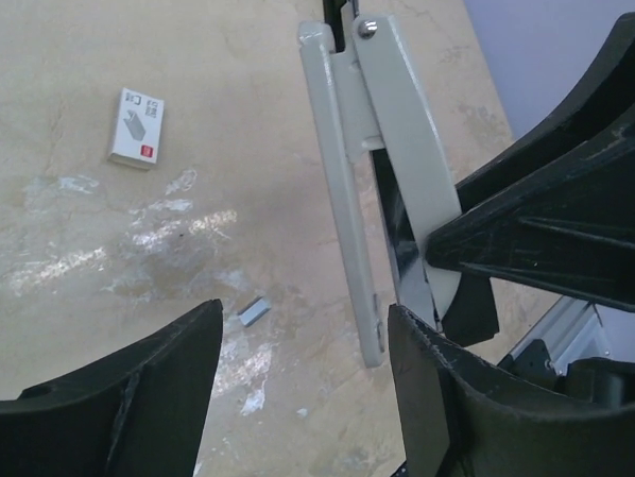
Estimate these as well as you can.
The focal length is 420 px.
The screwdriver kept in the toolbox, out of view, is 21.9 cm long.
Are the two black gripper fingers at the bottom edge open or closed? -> open
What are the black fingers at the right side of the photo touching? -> a long white and black hinged object
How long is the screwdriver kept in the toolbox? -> 21.9 cm
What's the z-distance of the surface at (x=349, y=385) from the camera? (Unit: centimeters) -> 39.0 centimeters
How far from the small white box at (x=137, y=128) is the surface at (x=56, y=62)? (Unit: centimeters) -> 7.1 centimeters
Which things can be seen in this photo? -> A small white box, a small grey piece, a long hinged object and black gripper fingers are in view on and above a shiny brownish surface.
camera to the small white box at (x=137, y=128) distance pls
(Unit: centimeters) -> 30.9 centimeters
